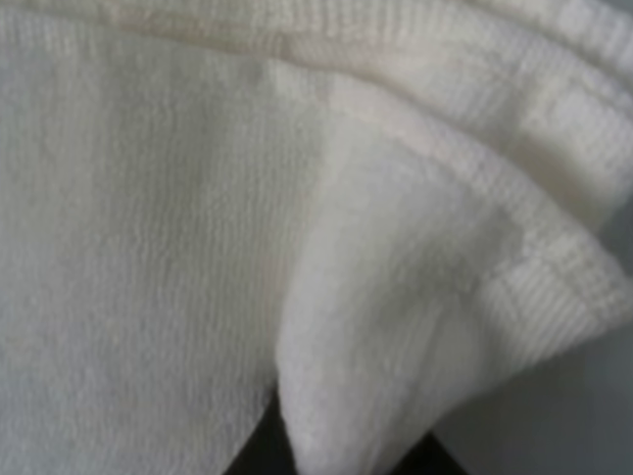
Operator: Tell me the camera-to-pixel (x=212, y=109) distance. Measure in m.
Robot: 0.111
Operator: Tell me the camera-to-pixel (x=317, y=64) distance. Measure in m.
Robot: 0.108
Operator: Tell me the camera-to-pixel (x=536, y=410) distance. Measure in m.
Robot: 0.115
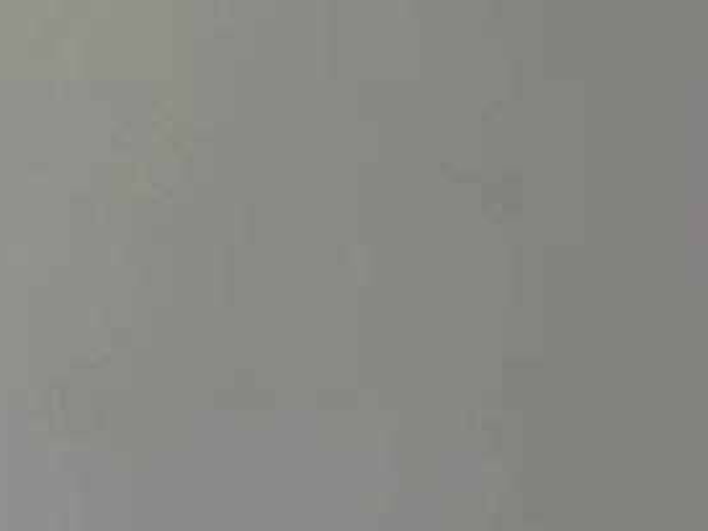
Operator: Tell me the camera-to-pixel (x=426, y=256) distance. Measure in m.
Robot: 0.513
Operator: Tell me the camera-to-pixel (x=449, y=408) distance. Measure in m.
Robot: 0.468
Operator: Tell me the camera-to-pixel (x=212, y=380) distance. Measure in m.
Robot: 0.478
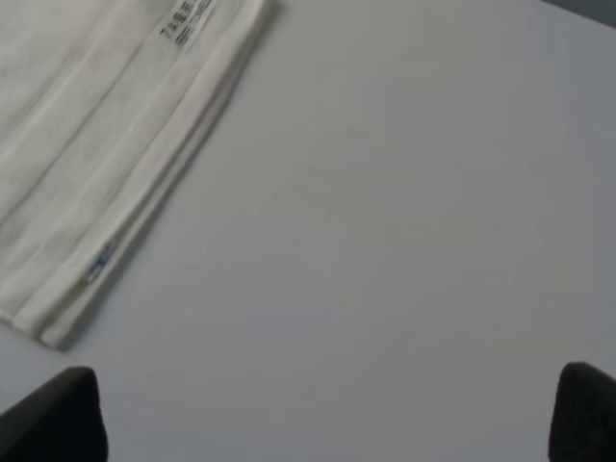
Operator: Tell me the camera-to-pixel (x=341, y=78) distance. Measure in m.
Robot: 0.463
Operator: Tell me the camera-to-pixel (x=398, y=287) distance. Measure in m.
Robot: 0.412
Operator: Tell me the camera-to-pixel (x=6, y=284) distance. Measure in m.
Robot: 0.366
